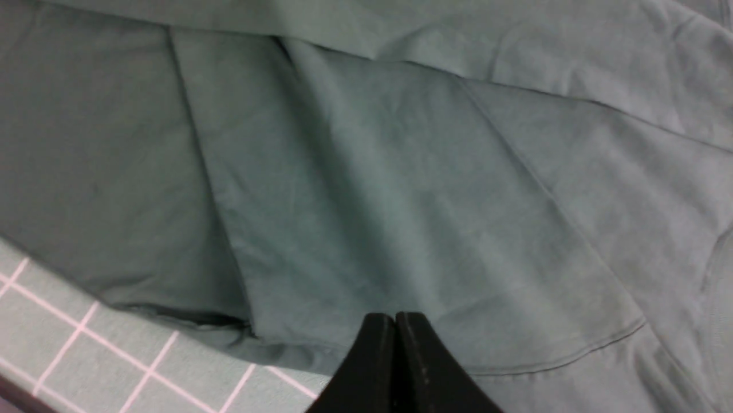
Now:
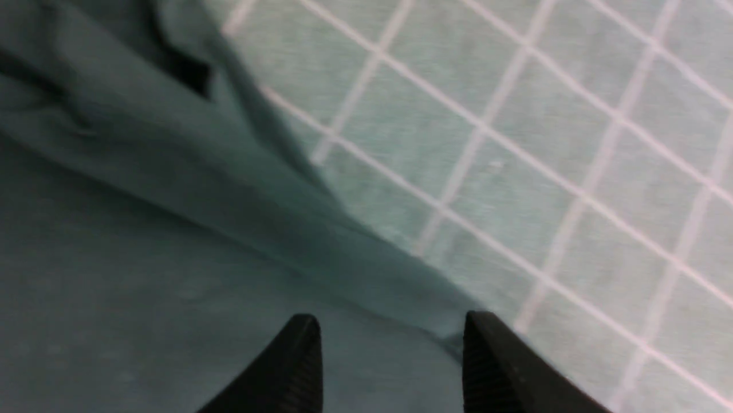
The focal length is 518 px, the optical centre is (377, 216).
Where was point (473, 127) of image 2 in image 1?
out of view
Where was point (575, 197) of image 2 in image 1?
out of view
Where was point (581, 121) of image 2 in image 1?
out of view
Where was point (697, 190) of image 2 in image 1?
out of view
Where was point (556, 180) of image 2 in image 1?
out of view
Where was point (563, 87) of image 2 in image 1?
out of view
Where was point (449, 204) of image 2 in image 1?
out of view
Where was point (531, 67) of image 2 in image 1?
out of view
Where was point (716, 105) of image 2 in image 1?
out of view
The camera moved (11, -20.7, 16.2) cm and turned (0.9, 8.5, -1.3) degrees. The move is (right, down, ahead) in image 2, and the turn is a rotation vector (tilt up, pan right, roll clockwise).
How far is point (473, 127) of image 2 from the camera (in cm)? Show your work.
In image 1: out of view, so can't triangulate
Depth ~ 19.9 cm
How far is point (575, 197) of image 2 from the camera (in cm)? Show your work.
In image 1: out of view, so can't triangulate
Depth ~ 20.7 cm
